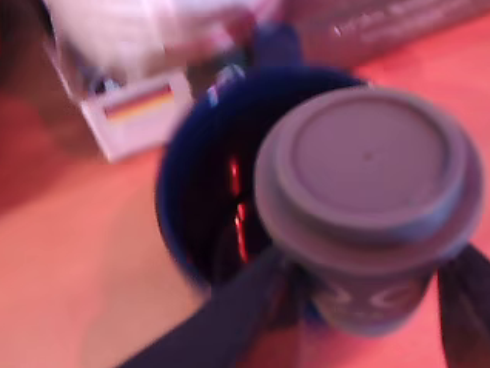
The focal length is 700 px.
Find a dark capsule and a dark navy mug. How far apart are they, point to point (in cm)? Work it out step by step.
Dark capsule: at (369, 168), depth ~ 10.7 cm
Dark navy mug: at (213, 185), depth ~ 25.0 cm
Difference in the image plane ~ 5.3 cm
Depth difference = 25.0 - 10.7 = 14.3 cm
Total distance = sqrt(difference in the image plane**2 + depth difference**2) = sqrt(5.3**2 + 14.3**2) = 15.3 cm
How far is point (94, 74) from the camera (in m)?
0.26
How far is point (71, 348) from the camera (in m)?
0.27
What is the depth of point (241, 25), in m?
0.27
